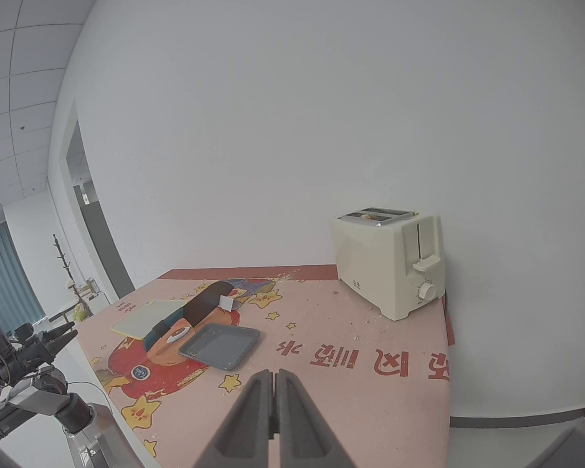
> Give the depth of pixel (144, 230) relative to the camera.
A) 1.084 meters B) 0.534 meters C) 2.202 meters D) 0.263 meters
A)
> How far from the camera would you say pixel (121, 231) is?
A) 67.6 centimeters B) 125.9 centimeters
B)
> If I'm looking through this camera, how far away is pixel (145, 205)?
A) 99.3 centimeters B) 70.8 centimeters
A)
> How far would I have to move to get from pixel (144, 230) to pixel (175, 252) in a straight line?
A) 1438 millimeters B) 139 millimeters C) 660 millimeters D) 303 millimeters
D)
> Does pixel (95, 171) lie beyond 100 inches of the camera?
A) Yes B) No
B)
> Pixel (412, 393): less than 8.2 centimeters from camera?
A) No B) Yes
A)
